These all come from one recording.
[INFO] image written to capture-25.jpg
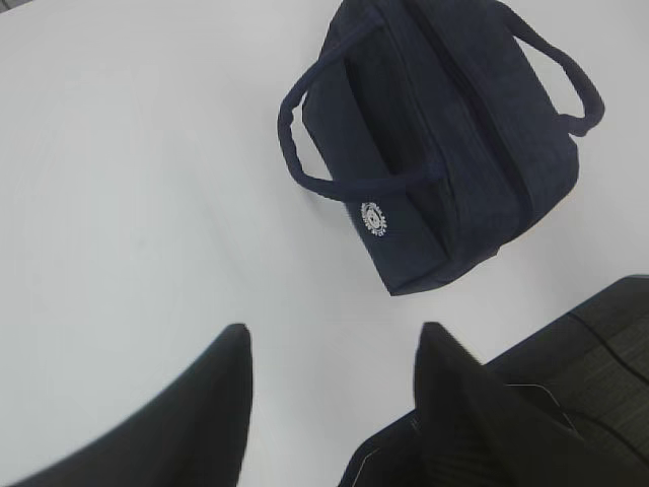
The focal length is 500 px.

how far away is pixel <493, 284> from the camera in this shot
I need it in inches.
19
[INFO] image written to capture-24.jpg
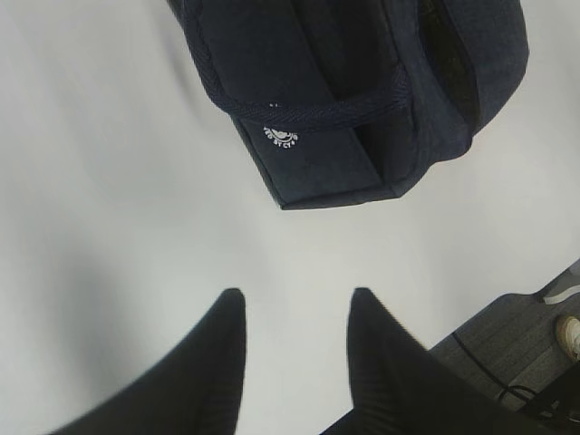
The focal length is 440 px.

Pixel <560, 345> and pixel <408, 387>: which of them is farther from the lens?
pixel <560, 345>
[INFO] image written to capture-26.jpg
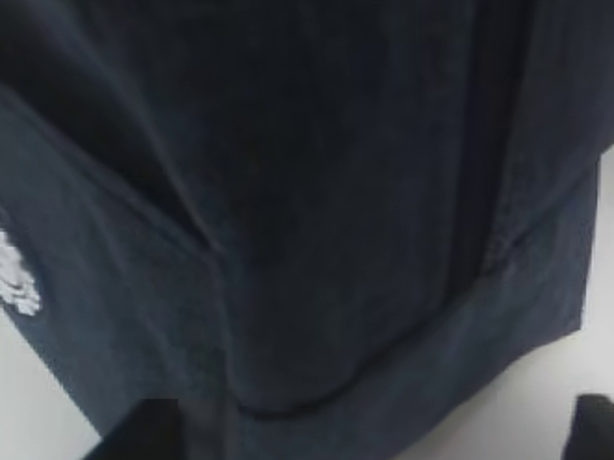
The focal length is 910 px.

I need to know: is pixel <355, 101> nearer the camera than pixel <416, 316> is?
yes
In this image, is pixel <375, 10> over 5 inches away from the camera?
no
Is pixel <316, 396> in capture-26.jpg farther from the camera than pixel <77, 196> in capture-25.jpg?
no
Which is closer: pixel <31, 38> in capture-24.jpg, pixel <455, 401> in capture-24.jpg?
pixel <455, 401> in capture-24.jpg
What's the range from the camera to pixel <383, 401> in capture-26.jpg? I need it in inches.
5
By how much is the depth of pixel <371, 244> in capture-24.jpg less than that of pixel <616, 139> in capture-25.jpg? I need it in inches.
6
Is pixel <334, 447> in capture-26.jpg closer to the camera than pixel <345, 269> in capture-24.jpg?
yes
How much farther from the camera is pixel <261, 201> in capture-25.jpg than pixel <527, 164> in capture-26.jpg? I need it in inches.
16
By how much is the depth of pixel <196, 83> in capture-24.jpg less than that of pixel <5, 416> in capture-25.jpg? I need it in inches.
4
